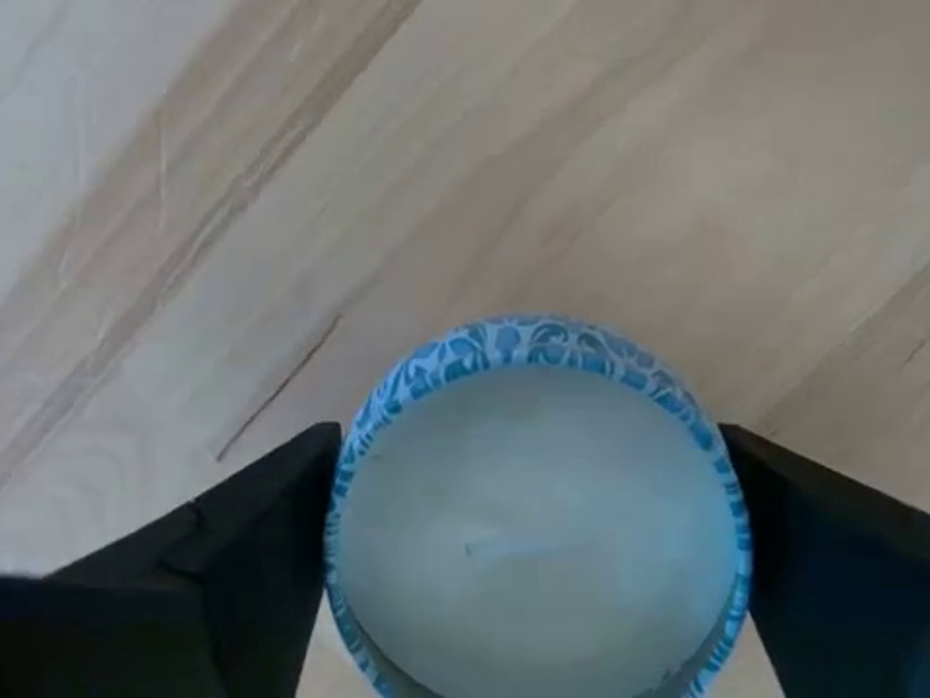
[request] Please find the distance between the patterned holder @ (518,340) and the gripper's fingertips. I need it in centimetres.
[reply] Estimated at 3.5 centimetres.
